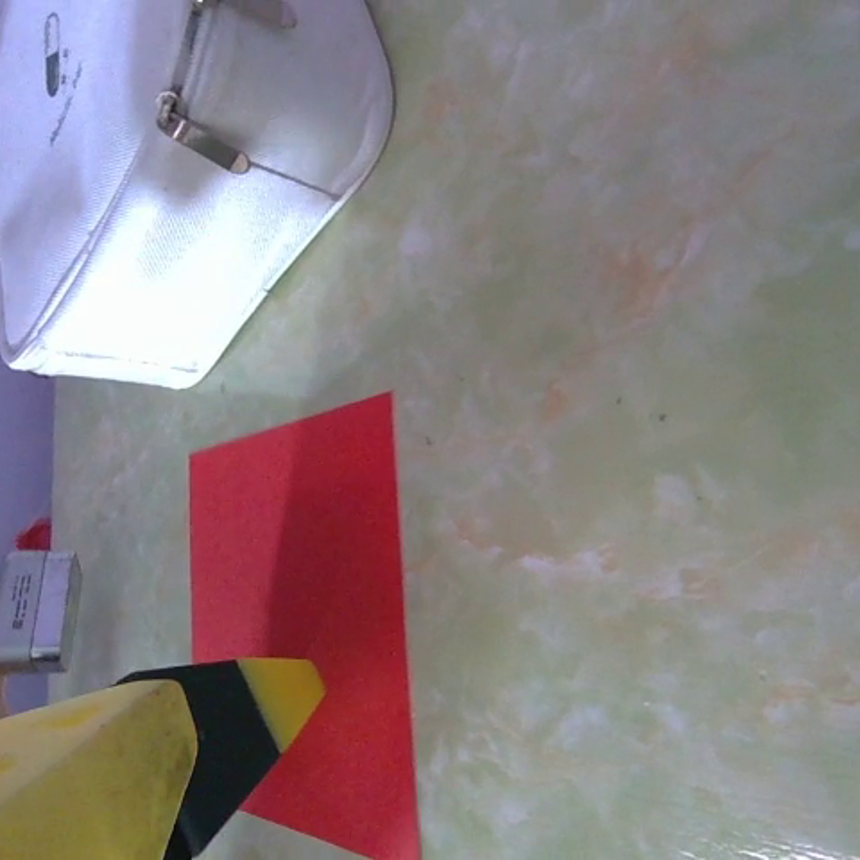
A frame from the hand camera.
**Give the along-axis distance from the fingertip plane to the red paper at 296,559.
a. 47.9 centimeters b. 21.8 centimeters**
b. 21.8 centimeters

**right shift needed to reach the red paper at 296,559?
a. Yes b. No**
b. No

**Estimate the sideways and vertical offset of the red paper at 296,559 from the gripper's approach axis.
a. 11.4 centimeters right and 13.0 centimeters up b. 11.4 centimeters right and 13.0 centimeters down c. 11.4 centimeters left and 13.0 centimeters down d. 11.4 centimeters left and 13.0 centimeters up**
c. 11.4 centimeters left and 13.0 centimeters down

